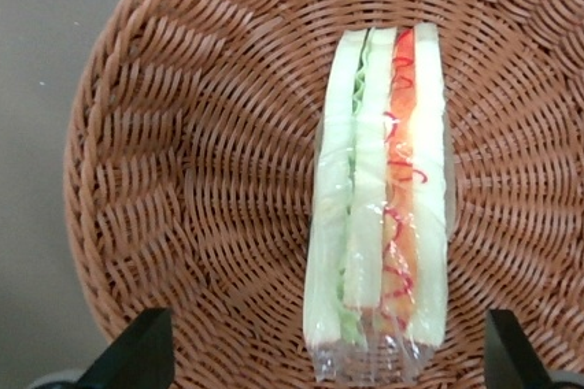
**Question:** If you were moving the basket at x=177, y=84 instead, would you move it left or right, as the camera sees it, to put it dead centre?
**Answer:** Right.

**Question:** If you ran np.flipud on the photo, which side would the sandwich appear on, left or right?
**Answer:** Right.

**Question:** Dragging the sandwich to the right in the image: toward the centre or away from the centre?
**Answer:** Away from the centre.

